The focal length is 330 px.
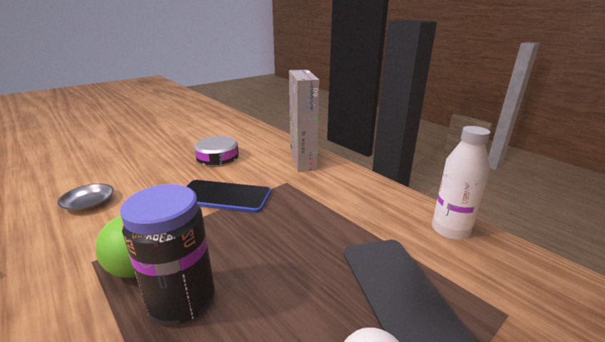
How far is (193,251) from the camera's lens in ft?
0.985

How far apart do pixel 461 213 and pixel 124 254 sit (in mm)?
404

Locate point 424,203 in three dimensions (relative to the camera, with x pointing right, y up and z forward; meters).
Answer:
(0.196, -0.052, 0.527)

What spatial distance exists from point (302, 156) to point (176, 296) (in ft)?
1.163

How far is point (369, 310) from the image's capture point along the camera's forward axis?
344 mm

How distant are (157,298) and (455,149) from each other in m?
0.377

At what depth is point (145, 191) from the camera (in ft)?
1.018

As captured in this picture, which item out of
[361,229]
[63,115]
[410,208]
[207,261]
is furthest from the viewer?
[63,115]

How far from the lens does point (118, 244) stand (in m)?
0.347

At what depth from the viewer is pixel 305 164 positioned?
0.618 meters

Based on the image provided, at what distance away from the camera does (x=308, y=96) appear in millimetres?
559

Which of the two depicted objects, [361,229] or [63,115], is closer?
[361,229]

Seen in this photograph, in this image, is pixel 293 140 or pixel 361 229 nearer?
pixel 361 229

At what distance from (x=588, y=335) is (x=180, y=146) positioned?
28.31 inches

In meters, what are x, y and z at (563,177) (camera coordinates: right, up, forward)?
(1.817, -0.047, 2.288)

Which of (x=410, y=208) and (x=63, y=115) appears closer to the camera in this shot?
(x=410, y=208)

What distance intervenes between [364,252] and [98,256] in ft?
0.993

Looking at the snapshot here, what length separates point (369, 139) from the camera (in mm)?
2512

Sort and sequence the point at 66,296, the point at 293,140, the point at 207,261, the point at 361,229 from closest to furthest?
the point at 207,261, the point at 66,296, the point at 361,229, the point at 293,140

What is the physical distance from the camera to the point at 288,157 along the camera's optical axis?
67.9cm

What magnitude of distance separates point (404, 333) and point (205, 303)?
19.6 cm

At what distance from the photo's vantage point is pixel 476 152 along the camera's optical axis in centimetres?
39.8

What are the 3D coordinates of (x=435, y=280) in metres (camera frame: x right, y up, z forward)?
(0.154, -0.127, 0.381)
